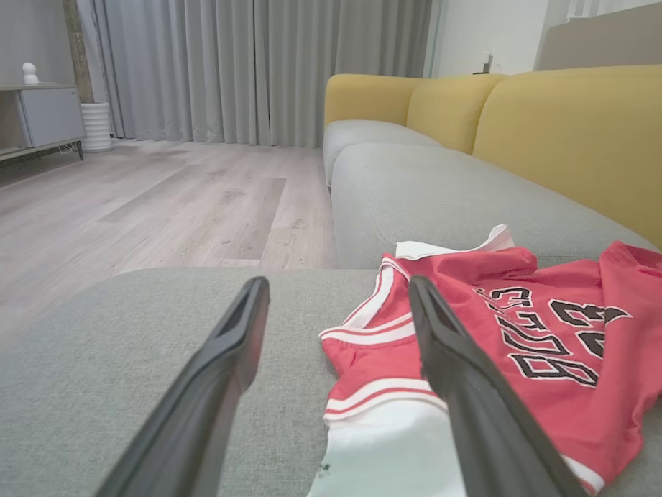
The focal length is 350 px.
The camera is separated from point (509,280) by 36.5 cm.
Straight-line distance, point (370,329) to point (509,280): 18.4 cm.
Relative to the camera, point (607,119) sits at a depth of 81.9 cm.
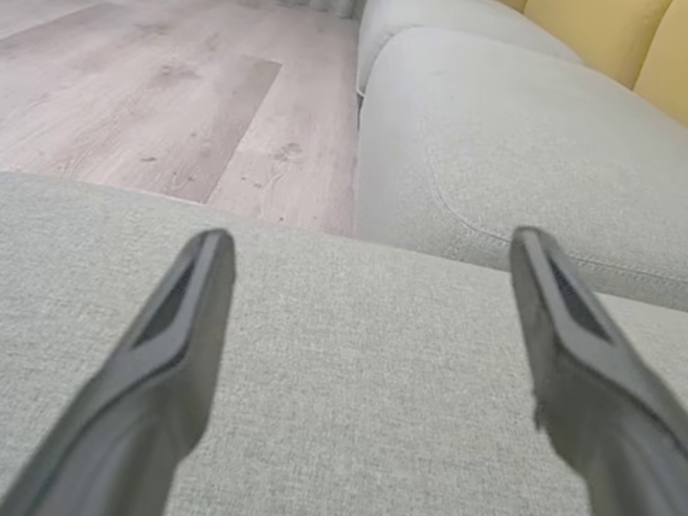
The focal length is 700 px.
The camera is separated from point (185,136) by 152.9 cm.
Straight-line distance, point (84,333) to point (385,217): 51.5 cm.
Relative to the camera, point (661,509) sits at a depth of 6.4 cm.
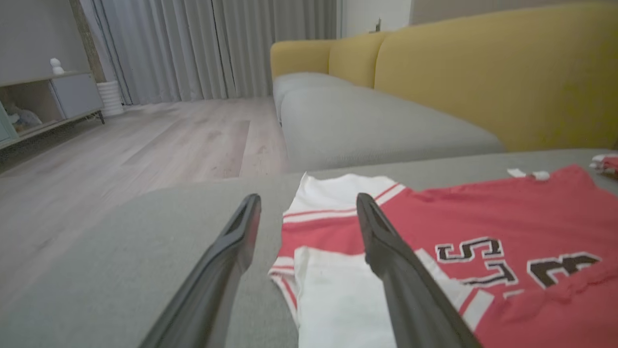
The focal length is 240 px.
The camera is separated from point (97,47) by 276.3 cm.
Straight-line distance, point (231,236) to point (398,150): 57.5 cm.
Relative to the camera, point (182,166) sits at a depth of 136.1 cm.
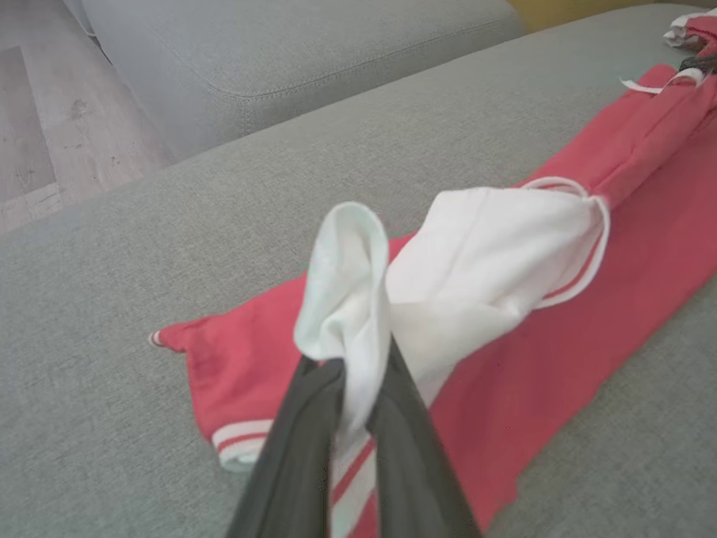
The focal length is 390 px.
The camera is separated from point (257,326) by 16.8 cm.
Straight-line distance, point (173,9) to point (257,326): 68.9 cm.
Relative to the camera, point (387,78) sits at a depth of 53.3 cm.
